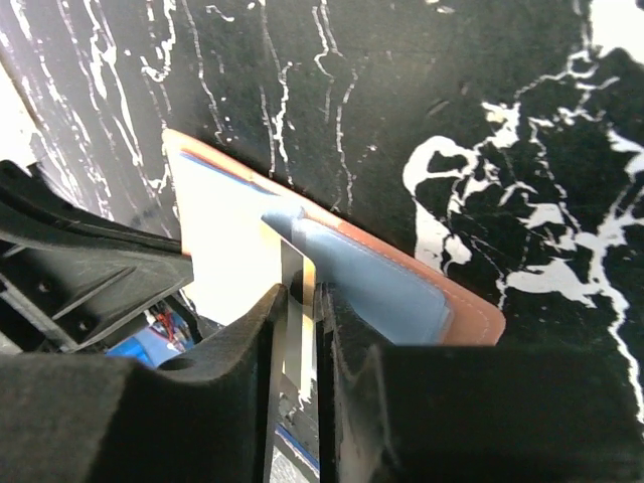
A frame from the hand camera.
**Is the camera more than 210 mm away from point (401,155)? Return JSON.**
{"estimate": false}

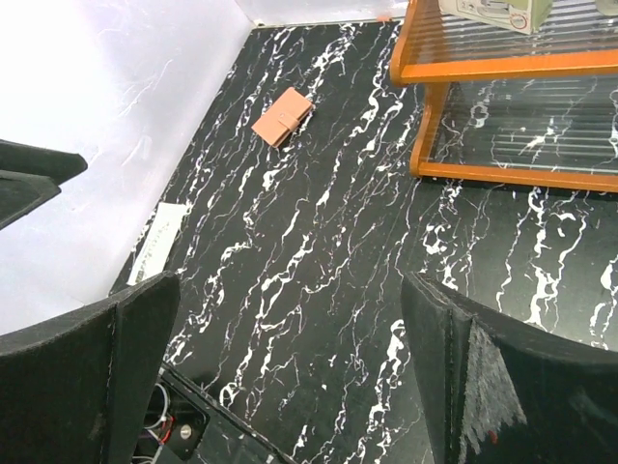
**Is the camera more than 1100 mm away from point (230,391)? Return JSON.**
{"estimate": false}

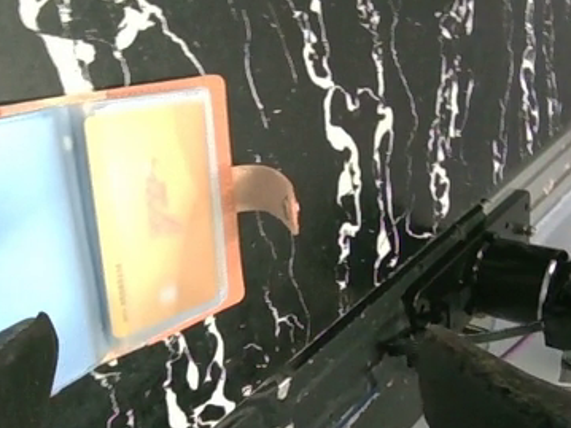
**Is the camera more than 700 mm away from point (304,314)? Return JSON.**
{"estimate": false}

